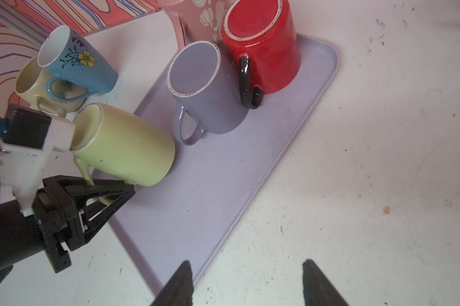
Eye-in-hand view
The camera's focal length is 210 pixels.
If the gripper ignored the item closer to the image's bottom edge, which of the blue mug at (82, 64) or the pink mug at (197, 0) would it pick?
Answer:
The pink mug
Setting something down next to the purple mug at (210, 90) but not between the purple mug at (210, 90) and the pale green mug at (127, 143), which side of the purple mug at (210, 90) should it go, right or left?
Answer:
Right
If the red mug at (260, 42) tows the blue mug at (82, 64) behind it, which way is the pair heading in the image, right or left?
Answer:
Right
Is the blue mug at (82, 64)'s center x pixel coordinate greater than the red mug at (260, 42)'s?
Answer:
No
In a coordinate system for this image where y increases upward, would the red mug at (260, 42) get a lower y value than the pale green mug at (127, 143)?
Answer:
No
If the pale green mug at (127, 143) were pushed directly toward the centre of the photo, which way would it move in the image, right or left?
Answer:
Right
